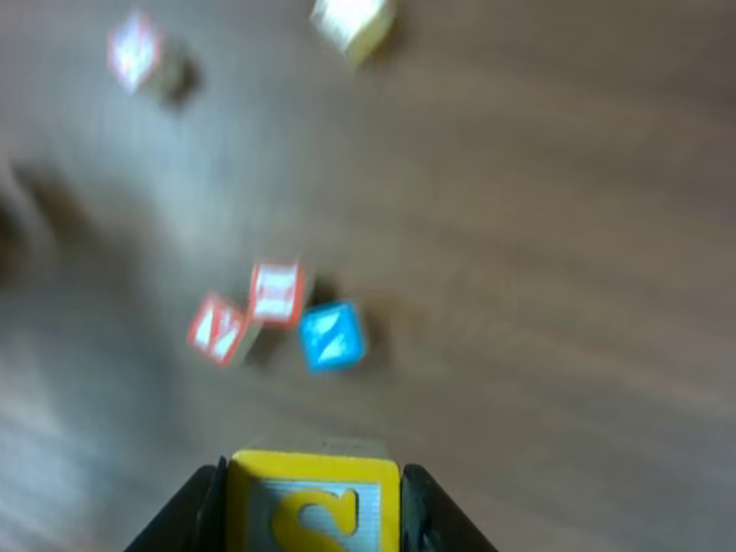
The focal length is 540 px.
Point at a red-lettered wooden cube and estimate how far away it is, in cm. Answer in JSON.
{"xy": [282, 285], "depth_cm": 29.8}
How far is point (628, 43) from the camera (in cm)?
28.4
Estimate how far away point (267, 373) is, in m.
0.332
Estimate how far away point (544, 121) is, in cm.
29.4
